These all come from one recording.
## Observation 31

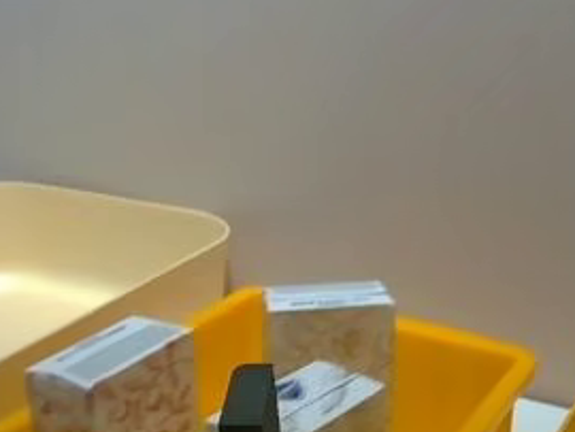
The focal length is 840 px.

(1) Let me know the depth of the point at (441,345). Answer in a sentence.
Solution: Looking through the camera, the point at (441,345) is about 0.434 metres away.
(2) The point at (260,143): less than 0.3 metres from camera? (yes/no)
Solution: No
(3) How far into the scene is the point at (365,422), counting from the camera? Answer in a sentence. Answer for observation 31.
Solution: The point at (365,422) lies at roughly 0.311 metres from the camera.
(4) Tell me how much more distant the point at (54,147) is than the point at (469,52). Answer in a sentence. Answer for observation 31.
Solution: Depth-wise, the point at (54,147) exceeds the point at (469,52) by 0.198 metres.
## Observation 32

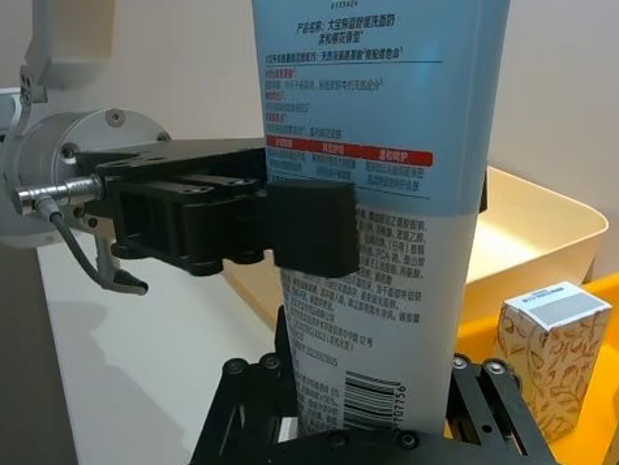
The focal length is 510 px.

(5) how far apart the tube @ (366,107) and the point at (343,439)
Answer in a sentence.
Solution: Measured in 3D, the distance from the tube @ (366,107) to the point at (343,439) is 0.078 metres.
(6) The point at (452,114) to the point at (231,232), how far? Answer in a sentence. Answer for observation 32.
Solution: From the point at (452,114) to the point at (231,232) it is 0.055 metres.
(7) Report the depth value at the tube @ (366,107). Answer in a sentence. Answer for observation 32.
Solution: The image puts the tube @ (366,107) at a depth of 0.105 metres.
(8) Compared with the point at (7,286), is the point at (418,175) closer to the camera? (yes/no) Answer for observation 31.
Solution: Yes
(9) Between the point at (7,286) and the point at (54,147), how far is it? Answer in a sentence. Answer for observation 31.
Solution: The real-world distance between the point at (54,147) and the point at (7,286) is approximately 0.113 metres.
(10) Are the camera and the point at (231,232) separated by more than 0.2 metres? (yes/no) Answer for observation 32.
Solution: No
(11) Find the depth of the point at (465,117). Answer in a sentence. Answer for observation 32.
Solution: The point at (465,117) is at a depth of 0.098 metres.
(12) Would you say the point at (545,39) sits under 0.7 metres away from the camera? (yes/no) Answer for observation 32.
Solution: Yes
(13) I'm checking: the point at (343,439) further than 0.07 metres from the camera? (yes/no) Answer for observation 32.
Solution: Yes
